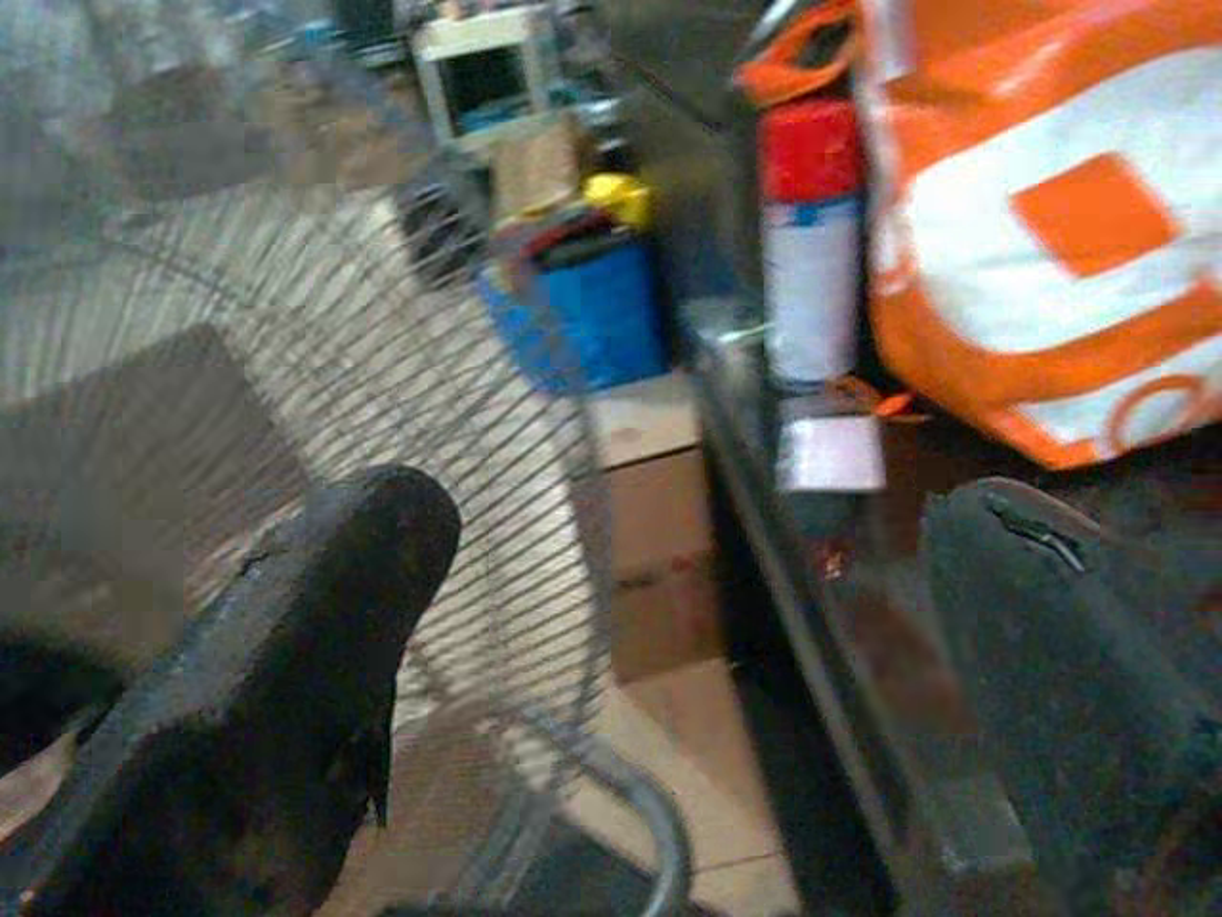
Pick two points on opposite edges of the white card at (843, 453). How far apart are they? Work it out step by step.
Actual size ≈ 6.3 cm
Edges: (781, 453), (881, 453)
Apparent size = 881 − 781 = 100 px
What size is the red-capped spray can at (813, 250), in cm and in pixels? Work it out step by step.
Actual size ≈ 18.7 cm
Edges: (808, 102), (819, 380)
Apparent size = √((819 − 808)² + (380 − 102)²) = 278 px
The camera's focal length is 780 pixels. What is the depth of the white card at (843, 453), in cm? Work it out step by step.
Depth = focal length × actual size ÷ apparent size = 780 × 6.3 ÷ 100 = 49.1 cm
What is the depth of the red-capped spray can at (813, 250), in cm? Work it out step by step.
Depth = focal length × actual size ÷ apparent size = 780 × 18.7 ÷ 278 = 52.5 cm
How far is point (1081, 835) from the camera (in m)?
0.07
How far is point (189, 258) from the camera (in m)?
0.25
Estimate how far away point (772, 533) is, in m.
0.51
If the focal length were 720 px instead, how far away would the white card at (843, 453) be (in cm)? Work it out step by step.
Depth = focal length × actual size ÷ apparent size = 720 × 6.3 ÷ 100 = 45.4 cm
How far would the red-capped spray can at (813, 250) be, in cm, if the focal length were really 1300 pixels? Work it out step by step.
Depth = focal length × actual size ÷ apparent size = 1300 × 18.7 ÷ 278 = 87.4 cm
